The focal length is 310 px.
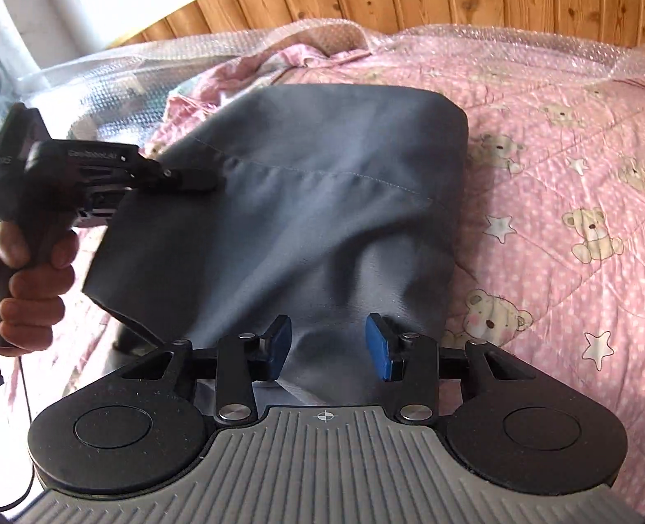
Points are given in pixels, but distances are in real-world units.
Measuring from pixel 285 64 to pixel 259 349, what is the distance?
1.738ft

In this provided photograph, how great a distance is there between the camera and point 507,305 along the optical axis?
176mm

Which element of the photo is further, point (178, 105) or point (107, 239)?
point (178, 105)

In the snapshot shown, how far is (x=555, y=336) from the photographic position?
0.153 m

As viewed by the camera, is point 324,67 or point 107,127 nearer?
point 324,67

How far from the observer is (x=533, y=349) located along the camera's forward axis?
0.155 m

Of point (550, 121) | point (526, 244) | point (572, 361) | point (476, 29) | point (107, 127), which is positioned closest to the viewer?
point (572, 361)

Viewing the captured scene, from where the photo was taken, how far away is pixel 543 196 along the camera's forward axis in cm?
20.6

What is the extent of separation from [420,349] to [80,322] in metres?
0.383

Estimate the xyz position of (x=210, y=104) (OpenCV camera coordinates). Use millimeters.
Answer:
(-190, -264, 447)

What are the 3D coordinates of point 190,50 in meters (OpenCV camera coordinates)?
(-0.242, -0.379, 0.422)

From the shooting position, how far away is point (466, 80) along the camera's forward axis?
12.65 inches

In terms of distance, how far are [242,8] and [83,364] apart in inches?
23.17

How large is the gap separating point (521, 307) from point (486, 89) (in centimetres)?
28.9

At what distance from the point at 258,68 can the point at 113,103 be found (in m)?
0.365

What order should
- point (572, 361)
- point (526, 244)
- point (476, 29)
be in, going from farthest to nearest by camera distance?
point (476, 29)
point (526, 244)
point (572, 361)

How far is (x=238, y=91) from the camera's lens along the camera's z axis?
0.457 meters

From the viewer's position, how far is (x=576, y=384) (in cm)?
13.0

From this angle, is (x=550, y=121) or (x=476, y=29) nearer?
(x=550, y=121)

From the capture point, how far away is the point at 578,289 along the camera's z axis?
0.526 ft

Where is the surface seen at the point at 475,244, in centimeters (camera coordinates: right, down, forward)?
(11.1, -1.3, 20.5)

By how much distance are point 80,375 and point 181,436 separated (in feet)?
1.051

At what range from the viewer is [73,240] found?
153 millimetres
